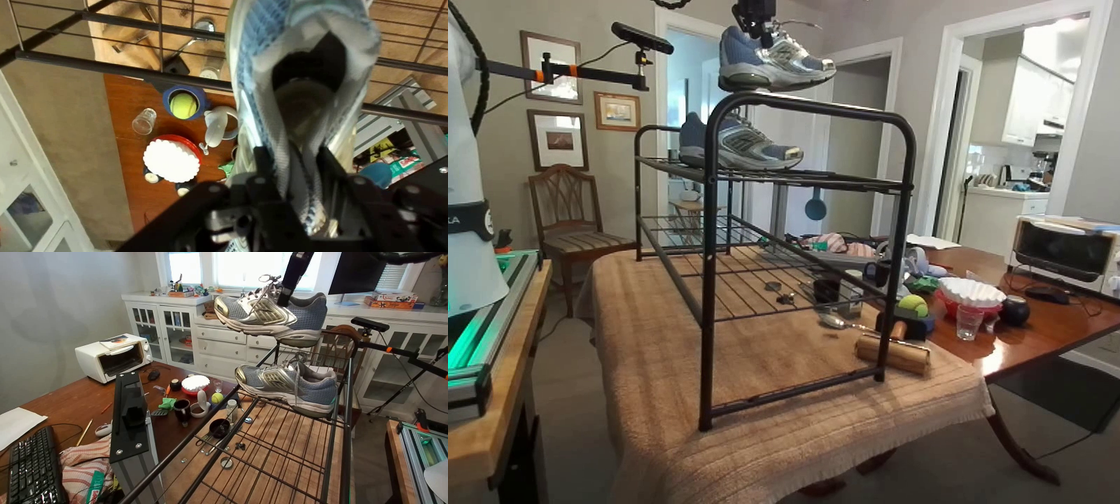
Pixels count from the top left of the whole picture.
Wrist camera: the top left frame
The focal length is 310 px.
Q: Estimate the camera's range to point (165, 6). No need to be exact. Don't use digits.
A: Sixty-seven centimetres
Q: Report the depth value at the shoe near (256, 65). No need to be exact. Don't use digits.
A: Fourteen centimetres
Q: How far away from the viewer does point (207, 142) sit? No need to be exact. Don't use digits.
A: Seventy-three centimetres
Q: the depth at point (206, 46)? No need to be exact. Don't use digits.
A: Seventy centimetres
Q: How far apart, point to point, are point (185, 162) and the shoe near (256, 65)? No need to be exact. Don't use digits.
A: Seventy-one centimetres
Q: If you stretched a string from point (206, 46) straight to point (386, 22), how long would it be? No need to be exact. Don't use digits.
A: Thirty-seven centimetres
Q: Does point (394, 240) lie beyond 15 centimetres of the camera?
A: No
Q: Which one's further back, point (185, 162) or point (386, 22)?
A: Point (185, 162)
